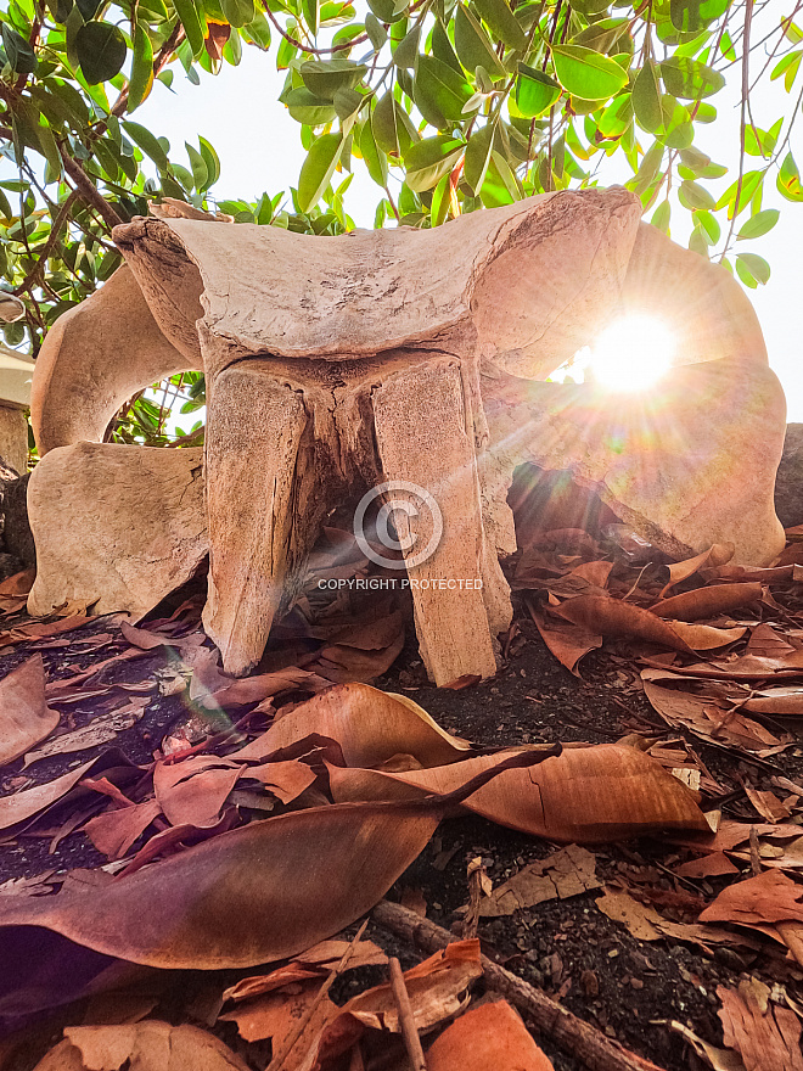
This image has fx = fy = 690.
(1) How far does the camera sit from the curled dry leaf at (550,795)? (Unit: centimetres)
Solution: 32.4 centimetres
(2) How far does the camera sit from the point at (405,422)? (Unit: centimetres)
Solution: 45.5 centimetres
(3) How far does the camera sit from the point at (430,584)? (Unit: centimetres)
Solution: 45.3 centimetres
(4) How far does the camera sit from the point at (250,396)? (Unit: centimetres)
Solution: 47.0 centimetres
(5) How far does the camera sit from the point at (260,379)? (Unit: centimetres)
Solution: 47.0 centimetres
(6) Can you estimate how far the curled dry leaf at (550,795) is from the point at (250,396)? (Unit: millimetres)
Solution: 315 millimetres
